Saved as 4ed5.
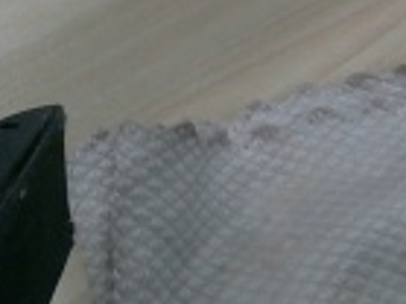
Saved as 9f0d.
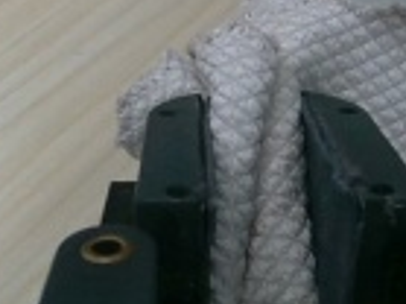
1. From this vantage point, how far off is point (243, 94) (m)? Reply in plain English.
The distance between the camera and point (243, 94) comes out to 0.089 m.
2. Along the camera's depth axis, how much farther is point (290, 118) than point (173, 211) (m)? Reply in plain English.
Behind point (173, 211), at a greater camera distance, sits point (290, 118), by 0.024 m.
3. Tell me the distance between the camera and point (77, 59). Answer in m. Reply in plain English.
Measured from the camera, point (77, 59) is 0.230 m away.
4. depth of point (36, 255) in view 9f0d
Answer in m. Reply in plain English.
In camera coordinates, point (36, 255) in view 9f0d has a depth of 0.188 m.
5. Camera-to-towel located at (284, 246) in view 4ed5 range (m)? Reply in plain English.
Seen from the camera, the towel located at (284, 246) in view 4ed5 lies at a depth of 0.111 m.
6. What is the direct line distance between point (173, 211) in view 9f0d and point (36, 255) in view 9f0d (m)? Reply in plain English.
In the real scene, point (173, 211) in view 9f0d and point (36, 255) in view 9f0d are separated by 0.131 m, point to point.
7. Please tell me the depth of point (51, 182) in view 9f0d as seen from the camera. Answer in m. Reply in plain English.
Point (51, 182) in view 9f0d is at a depth of 0.202 m.
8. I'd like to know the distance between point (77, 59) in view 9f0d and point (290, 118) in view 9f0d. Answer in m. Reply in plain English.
A straight line from point (77, 59) in view 9f0d to point (290, 118) in view 9f0d would be 0.153 m long.
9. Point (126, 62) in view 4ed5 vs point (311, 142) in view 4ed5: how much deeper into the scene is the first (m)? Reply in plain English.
The depth of point (126, 62) in view 4ed5 exceeds that of point (311, 142) in view 4ed5 by 0.032 m.
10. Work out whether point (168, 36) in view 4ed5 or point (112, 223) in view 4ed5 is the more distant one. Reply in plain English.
Given point (168, 36) in view 4ed5 and point (112, 223) in view 4ed5, the farther one from the lens is point (168, 36) in view 4ed5.
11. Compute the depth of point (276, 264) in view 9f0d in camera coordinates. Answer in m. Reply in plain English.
From the lens, point (276, 264) in view 9f0d is about 0.081 m away.
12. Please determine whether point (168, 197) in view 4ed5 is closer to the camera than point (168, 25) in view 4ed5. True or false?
true
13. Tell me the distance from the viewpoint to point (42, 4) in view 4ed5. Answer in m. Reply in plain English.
The range from the camera to point (42, 4) in view 4ed5 is 0.179 m.
